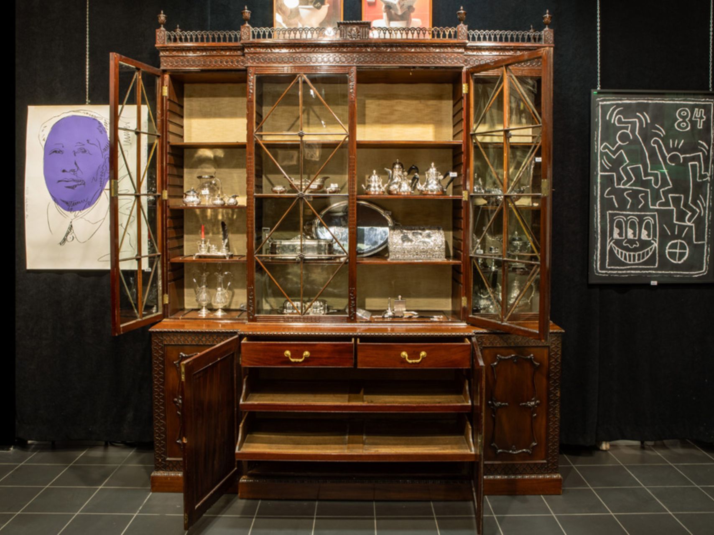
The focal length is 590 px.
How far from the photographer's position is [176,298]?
3802 millimetres

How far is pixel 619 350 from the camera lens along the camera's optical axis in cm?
387

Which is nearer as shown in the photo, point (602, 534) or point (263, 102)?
point (602, 534)

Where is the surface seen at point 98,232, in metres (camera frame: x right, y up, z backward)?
(-1.71, 0.23, -3.89)

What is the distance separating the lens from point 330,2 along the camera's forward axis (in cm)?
364

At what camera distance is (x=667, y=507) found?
3160 mm

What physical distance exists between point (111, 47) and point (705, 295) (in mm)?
4214

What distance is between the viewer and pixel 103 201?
388 cm

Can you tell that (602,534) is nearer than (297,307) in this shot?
Yes

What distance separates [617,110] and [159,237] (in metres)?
2.99

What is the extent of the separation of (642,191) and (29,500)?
4.11 metres

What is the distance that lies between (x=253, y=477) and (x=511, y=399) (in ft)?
5.00

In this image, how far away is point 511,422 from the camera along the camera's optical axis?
334cm

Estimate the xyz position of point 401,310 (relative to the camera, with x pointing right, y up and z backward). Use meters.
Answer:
(0.28, -0.26, -3.60)

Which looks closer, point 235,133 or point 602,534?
point 602,534

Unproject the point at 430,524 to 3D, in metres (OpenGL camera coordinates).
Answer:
(0.38, -1.32, -3.02)

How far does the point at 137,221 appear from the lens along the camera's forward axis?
3367 mm

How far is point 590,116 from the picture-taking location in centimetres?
376

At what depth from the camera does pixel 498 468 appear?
337cm

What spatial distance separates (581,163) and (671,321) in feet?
3.98

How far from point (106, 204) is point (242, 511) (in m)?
2.13
